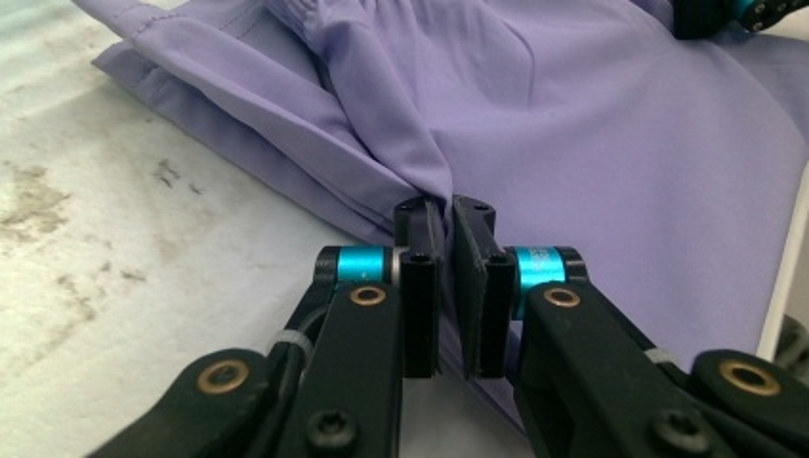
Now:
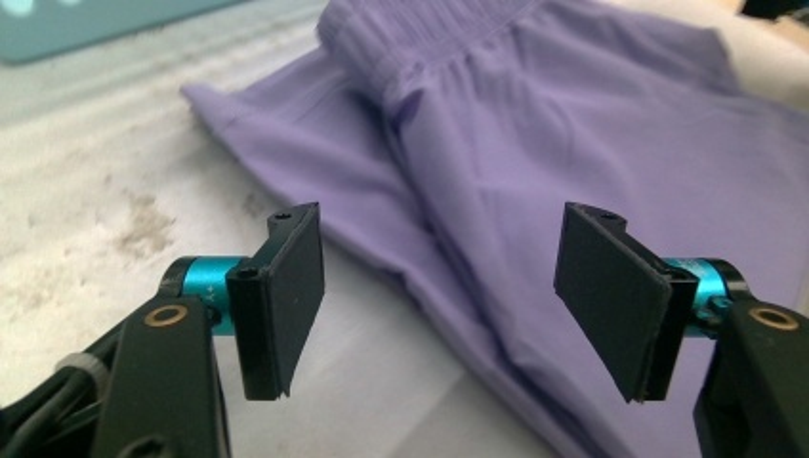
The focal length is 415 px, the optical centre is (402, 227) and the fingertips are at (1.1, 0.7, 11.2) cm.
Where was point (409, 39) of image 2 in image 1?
out of view
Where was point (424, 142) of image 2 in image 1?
[357, 85]
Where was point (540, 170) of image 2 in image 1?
[499, 111]
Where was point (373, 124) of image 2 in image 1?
[309, 58]
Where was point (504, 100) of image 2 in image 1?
[457, 31]
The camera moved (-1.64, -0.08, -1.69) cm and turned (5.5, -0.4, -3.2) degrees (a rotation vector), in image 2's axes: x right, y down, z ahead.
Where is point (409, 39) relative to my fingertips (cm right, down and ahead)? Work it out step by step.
Match in image 1: out of view, so can't triangulate
Depth ~ 15.5 cm
Right of the camera = (x - centre x) * depth / focal length = (409 - 402) * 15.5 / 415 = 0.3 cm
Down from the camera = (y - centre y) * depth / focal length = (39 - 227) * 15.5 / 415 = -7.0 cm
Offset = (right, down, depth) - fingertips = (0.3, -7.0, 15.5) - (1.1, 0.7, 11.2) = (-0.8, -7.7, 4.3) cm
Between the fingers? no
